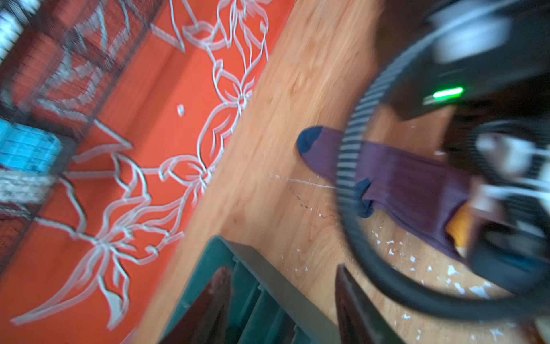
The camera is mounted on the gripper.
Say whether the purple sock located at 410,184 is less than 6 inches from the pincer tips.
no
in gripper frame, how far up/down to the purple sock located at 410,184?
1.7 inches down
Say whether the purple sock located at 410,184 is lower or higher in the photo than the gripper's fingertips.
higher
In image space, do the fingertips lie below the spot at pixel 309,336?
no
